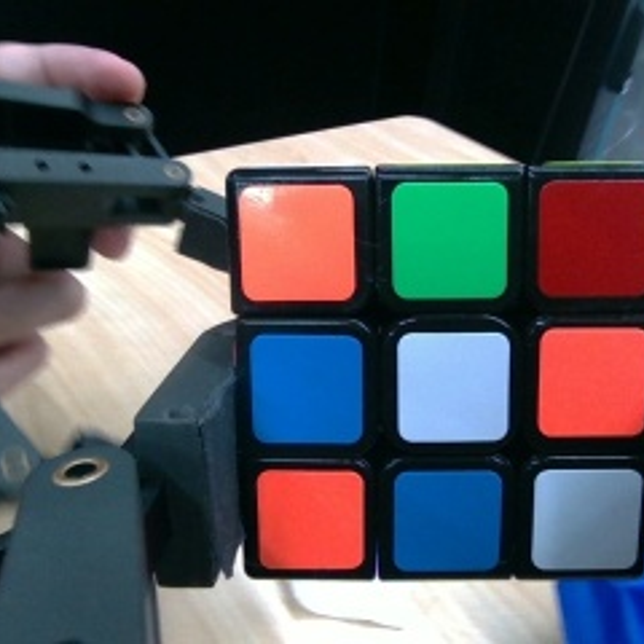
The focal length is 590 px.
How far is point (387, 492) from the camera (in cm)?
8.1
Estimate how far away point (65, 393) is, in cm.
28.3
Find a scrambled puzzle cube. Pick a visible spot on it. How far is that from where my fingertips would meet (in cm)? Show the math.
Where the fingertips would meet: at (430, 356), depth ≈ 11.2 cm
Scrambled puzzle cube: at (446, 288), depth ≈ 7.8 cm
Ahead = object depth - fingertip depth = 7.8 - 11.2 = -3.4 cm
Right of the fingertips ≈ -0.1 cm
Down from the fingertips ≈ -1.1 cm
Total distance = √(ahead² + right² + down²) = √((-3.4)² + (-0.1)² + (-1.1)²) = 3.6 cm
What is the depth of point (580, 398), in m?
0.080
